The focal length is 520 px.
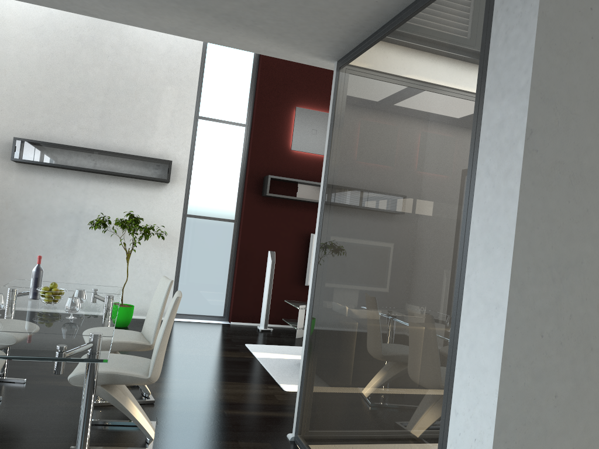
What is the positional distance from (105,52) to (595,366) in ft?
23.6

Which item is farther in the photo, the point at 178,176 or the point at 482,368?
the point at 178,176

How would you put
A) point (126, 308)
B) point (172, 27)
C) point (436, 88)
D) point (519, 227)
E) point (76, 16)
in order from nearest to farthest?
point (519, 227), point (436, 88), point (172, 27), point (126, 308), point (76, 16)

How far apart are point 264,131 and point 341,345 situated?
5.40 meters

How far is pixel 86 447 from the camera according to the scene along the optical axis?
118 inches

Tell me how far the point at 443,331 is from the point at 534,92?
0.97 metres

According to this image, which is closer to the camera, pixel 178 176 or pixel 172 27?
pixel 172 27

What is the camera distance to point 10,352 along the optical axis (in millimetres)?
2409

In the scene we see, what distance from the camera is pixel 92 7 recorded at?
324 cm

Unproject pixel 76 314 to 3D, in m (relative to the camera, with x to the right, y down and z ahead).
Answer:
(-1.50, 0.60, 3.49)

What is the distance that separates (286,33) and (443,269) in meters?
1.93

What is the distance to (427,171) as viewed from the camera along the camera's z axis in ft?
7.74

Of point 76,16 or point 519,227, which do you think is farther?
point 76,16

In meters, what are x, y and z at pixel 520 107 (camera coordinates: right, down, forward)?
(0.77, -0.41, 1.81)

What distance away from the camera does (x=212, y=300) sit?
7.96 metres

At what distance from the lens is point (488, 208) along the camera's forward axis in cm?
192

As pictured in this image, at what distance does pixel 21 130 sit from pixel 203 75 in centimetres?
265

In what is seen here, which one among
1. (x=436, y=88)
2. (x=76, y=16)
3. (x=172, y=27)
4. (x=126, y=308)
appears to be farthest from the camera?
(x=76, y=16)

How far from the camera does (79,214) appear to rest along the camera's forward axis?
718cm

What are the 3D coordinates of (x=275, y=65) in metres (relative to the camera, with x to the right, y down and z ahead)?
(-0.37, -2.46, 7.99)

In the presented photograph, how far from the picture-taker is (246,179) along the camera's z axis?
7.96 meters

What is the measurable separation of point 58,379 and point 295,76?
18.2 ft

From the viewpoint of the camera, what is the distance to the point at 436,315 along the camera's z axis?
216 centimetres
